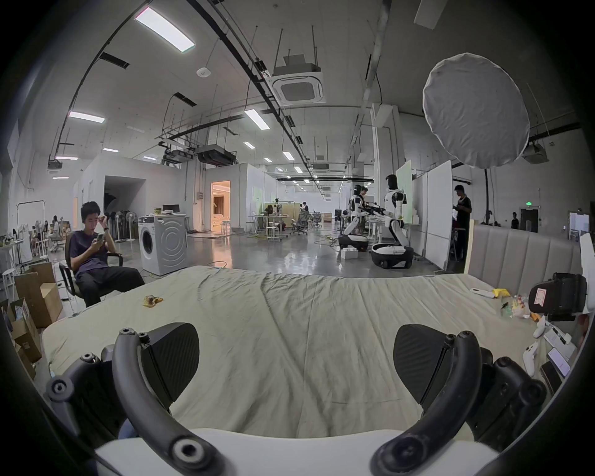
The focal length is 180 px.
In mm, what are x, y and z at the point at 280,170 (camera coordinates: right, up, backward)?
(-803, 3123, -7602)

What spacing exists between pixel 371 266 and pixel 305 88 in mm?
3424

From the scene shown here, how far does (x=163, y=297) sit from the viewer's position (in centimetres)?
60.2

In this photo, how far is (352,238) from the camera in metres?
3.811

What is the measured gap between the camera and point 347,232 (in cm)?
395.3

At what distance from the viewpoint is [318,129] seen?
642.3cm

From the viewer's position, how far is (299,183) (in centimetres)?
733.2

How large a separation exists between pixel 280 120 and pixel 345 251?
3938 millimetres

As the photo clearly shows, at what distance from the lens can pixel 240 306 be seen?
628 mm

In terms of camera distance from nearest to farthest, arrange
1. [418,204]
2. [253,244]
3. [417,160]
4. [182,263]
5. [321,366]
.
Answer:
[321,366], [182,263], [418,204], [253,244], [417,160]

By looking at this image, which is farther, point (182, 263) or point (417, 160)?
point (417, 160)

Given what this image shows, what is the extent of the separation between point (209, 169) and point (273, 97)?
488.8 centimetres

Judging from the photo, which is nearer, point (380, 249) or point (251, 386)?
point (251, 386)

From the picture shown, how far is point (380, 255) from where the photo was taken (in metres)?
2.584

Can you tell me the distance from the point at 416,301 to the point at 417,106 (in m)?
7.022

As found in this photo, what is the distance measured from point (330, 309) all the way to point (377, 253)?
2.316 metres

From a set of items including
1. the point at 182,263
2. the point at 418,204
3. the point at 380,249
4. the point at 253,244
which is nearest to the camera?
the point at 182,263

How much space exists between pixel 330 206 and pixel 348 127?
3393 millimetres

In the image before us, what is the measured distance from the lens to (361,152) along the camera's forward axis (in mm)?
6510

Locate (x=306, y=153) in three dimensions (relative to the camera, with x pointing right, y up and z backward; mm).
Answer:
(424, 4029, -7721)

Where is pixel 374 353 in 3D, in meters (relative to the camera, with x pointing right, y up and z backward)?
(0.202, -0.304, -0.375)

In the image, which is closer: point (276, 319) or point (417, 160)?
point (276, 319)

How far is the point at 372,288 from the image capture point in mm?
799
